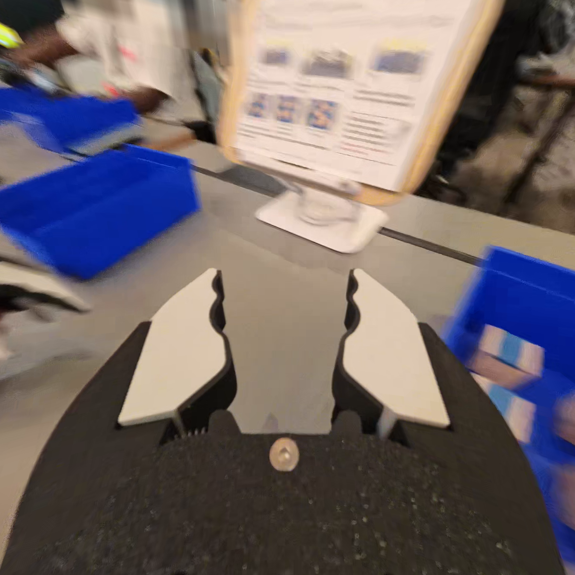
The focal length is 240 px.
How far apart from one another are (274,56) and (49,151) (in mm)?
867

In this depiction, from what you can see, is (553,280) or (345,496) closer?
(345,496)

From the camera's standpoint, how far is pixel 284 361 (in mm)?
289

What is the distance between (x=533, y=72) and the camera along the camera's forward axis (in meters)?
1.342

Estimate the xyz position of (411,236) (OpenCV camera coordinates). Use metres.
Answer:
(0.229, -0.095, 0.446)

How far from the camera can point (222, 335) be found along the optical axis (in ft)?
0.280

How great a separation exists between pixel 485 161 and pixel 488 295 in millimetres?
2916

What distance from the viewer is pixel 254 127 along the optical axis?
381 mm

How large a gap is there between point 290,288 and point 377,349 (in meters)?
0.294

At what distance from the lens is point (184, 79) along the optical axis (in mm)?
1124

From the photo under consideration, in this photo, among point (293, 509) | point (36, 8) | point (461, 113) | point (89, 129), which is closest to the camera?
point (293, 509)

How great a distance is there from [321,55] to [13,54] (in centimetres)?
168.7

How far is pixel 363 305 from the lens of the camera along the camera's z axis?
98mm

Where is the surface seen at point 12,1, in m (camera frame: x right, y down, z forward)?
(-2.641, -2.744, 2.316)

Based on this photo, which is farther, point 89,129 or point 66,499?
point 89,129

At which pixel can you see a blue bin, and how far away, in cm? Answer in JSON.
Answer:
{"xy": [513, 311], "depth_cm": 27.0}

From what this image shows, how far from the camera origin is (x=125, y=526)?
40mm

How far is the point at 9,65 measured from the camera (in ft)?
3.391
